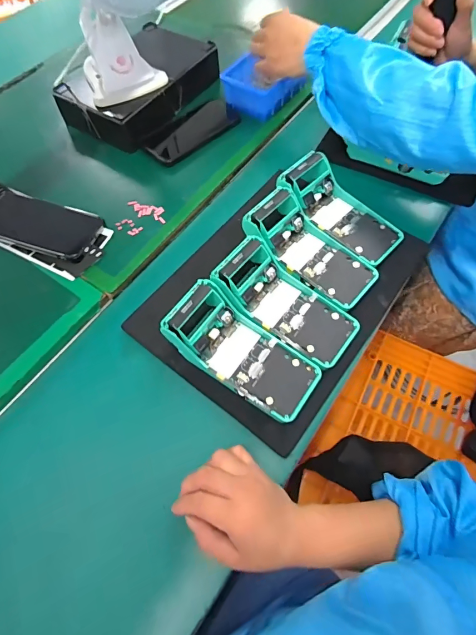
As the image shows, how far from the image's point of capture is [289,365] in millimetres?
422

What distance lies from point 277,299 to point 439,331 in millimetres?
446

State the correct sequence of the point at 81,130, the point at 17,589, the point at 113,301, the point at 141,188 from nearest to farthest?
1. the point at 17,589
2. the point at 113,301
3. the point at 141,188
4. the point at 81,130

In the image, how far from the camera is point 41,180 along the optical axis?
22.86 inches

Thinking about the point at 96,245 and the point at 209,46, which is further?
the point at 209,46

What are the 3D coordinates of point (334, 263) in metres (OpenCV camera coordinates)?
(0.124, -0.069, 0.484)

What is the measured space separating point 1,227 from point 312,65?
1.591ft

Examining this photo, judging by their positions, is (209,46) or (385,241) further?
(209,46)

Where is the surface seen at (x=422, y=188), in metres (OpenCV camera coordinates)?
(0.280, -0.196, 0.570)

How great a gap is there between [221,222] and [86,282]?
0.203 meters

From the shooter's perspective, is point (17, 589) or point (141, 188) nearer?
point (17, 589)

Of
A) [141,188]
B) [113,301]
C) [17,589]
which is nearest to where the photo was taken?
[17,589]

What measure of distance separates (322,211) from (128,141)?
32.4 cm

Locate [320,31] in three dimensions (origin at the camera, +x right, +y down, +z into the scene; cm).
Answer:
(11.0, -38.1, 50.1)

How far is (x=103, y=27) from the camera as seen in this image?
1.774 feet

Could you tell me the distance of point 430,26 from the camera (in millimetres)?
507

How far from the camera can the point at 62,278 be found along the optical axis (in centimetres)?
49.2

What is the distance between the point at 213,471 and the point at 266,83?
655 mm

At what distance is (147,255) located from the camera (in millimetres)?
517

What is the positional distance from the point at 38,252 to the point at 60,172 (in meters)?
0.156

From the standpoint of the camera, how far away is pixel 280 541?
32.4cm

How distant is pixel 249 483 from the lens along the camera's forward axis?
0.334m

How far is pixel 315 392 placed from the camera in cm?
41.1
